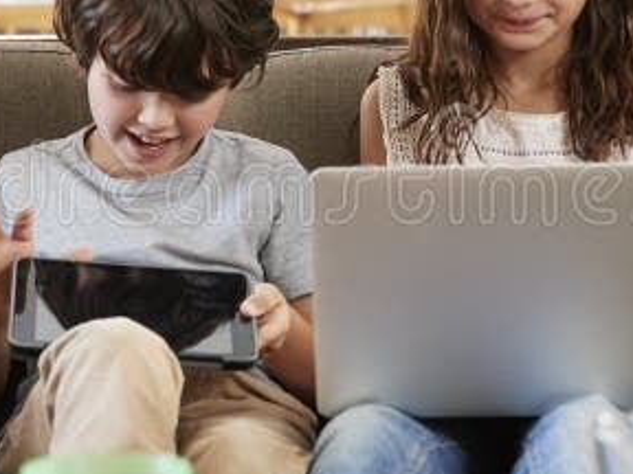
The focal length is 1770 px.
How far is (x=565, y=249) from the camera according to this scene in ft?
4.64

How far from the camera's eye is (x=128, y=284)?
5.11 feet

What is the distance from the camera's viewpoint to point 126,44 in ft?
5.42

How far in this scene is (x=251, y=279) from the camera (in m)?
1.65

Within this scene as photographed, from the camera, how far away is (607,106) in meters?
1.89

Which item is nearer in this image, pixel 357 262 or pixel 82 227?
pixel 357 262

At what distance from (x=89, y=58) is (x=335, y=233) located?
1.41ft

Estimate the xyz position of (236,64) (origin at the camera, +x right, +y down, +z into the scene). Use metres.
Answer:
(-0.08, -0.17, 1.71)

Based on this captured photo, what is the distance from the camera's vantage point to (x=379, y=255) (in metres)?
1.42

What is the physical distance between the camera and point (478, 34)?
191 cm

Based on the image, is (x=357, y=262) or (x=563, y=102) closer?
(x=357, y=262)

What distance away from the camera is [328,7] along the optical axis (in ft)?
13.8

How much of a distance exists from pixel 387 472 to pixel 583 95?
1.99 feet

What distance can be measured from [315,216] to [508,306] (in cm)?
17

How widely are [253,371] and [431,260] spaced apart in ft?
1.17

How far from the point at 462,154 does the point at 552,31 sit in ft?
0.54

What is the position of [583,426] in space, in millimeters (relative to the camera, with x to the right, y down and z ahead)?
(213, 151, 1418)

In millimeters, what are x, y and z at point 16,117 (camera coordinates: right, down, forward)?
(-329, -131, 1937)

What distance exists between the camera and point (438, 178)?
1402mm

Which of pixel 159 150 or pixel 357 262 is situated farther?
pixel 159 150

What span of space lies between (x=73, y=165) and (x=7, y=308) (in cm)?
23
